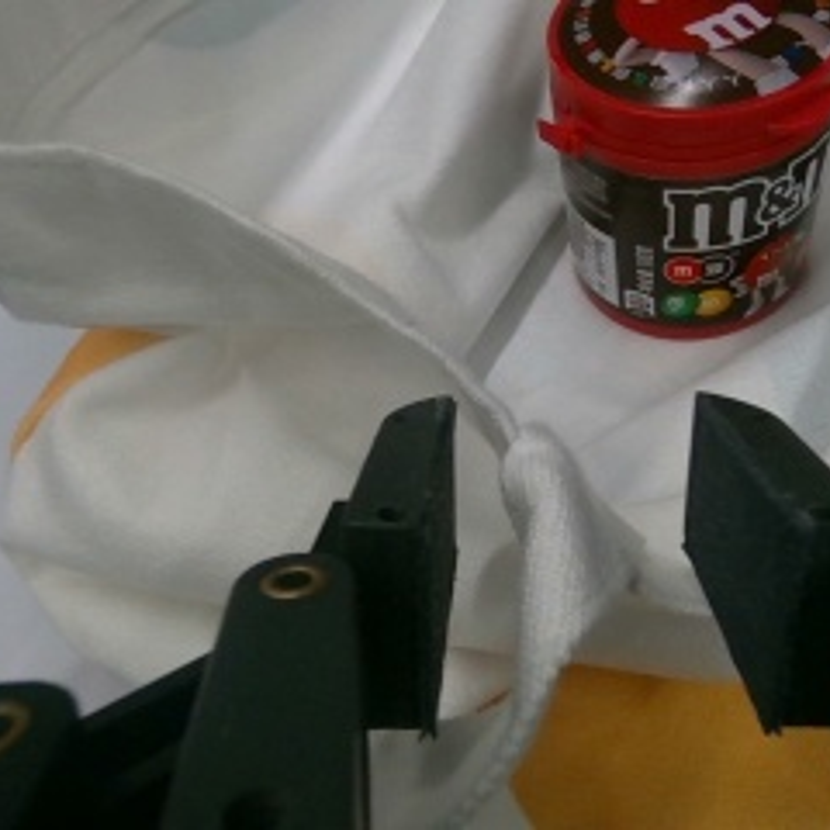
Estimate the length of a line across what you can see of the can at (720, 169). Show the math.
Physical span: about 5.6 cm
Opposite edges: (561, 169), (821, 169)
Span in pixels = 821 - 561 = 260 px
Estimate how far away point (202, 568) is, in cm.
13.4
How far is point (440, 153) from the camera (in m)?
0.188
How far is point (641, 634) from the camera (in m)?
0.122
